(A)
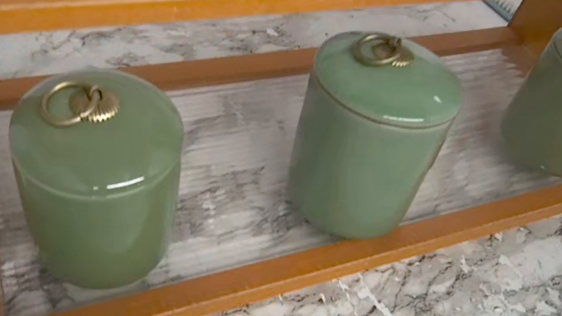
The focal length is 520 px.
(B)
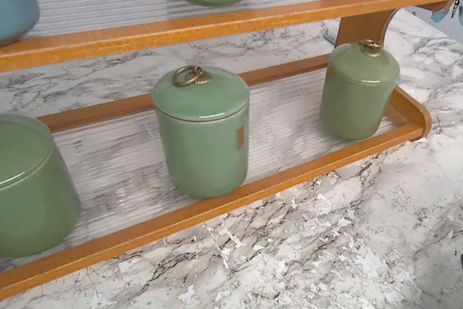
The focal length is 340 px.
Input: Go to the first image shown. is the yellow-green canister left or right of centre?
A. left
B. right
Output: A.
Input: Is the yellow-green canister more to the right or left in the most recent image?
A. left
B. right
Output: B.
